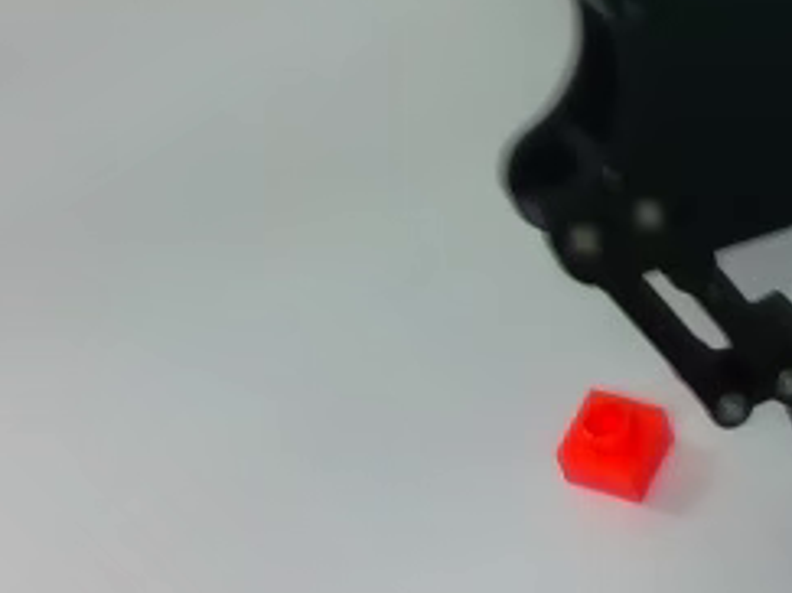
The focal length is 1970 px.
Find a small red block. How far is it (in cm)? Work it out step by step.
Location: (614, 448)
Edge pixels: (570, 430), (660, 460)
Apparent size = sqrt((660 - 570)**2 + (460 - 430)**2) = 95 px
True size ~ 1.7 cm
Distance from the camera = focal length * true size / apparent size = 1970 * 1.7 / 95 = 35.3 cm
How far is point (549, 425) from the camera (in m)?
0.38
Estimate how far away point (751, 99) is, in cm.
25.0
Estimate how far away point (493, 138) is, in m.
0.43
